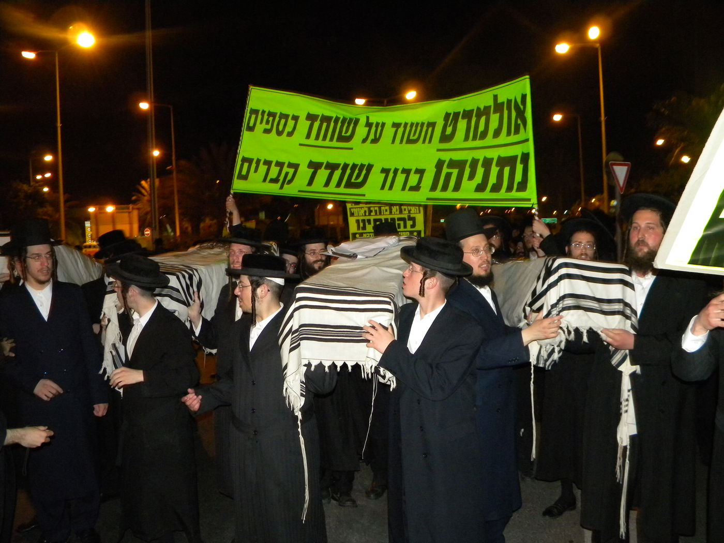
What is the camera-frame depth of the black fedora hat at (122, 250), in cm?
420.0
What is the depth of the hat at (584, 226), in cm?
342.0
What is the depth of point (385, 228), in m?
4.935
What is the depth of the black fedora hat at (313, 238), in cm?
402.0
